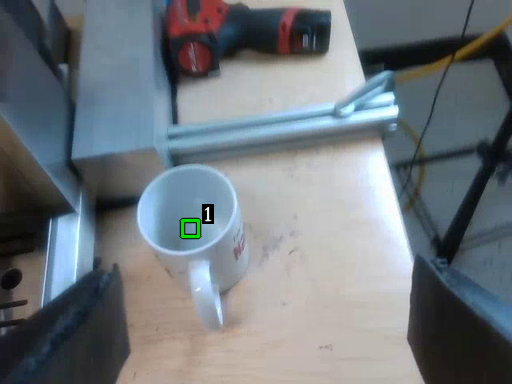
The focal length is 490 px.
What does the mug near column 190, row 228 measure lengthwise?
0.122 m

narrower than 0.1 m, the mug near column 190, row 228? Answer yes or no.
Yes

